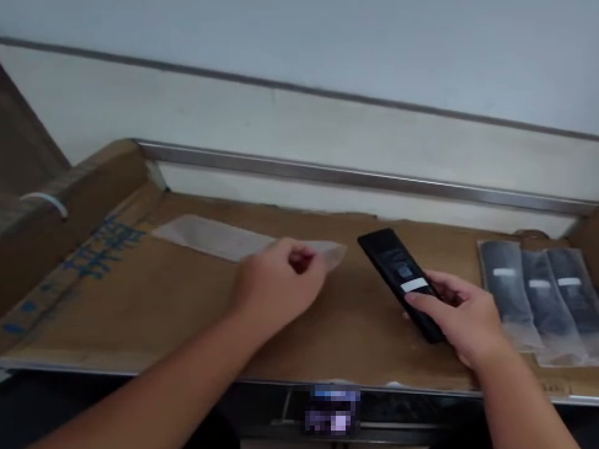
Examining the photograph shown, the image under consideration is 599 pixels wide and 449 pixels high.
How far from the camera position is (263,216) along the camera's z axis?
2.019 feet

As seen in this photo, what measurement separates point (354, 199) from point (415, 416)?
460mm

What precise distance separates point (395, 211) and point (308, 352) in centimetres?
30.0

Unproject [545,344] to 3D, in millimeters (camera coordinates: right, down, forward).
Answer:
(245, 157, 328)

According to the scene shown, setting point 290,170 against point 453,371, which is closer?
point 453,371

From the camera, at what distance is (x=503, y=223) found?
549mm

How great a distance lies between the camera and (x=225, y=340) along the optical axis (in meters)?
0.33

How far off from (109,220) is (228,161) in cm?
16.2

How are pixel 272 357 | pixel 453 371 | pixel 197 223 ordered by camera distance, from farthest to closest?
pixel 197 223, pixel 272 357, pixel 453 371

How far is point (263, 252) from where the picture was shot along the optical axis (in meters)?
0.40

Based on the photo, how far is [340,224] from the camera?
593mm

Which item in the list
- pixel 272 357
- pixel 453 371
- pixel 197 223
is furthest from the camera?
pixel 197 223

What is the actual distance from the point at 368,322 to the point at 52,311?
0.953ft

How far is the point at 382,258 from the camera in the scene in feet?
1.30

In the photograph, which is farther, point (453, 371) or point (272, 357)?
point (272, 357)

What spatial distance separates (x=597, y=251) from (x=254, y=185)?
47.2 cm

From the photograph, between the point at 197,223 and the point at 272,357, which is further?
the point at 197,223

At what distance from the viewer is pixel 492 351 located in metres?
0.29

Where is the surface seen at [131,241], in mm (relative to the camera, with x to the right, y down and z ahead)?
(-178, 32, 520)

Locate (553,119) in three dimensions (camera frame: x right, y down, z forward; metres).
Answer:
(0.285, -0.166, 0.426)

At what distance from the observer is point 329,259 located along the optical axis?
17.17 inches

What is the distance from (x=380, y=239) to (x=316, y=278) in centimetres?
8.6

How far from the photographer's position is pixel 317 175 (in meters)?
0.55
